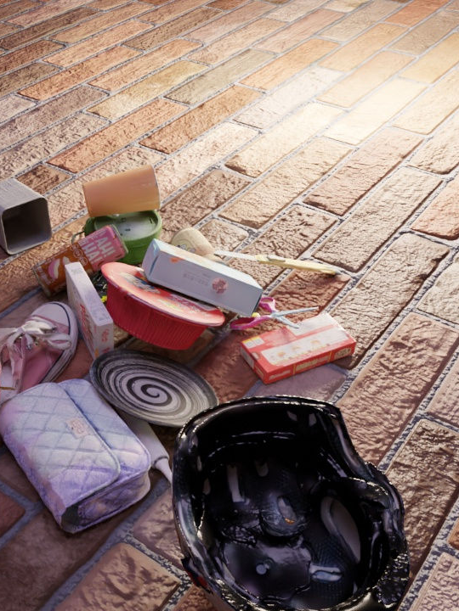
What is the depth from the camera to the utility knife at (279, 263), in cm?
126.4
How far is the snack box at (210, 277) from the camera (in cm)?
116.4
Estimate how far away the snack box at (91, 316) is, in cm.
114.5
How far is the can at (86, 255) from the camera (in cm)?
124.0
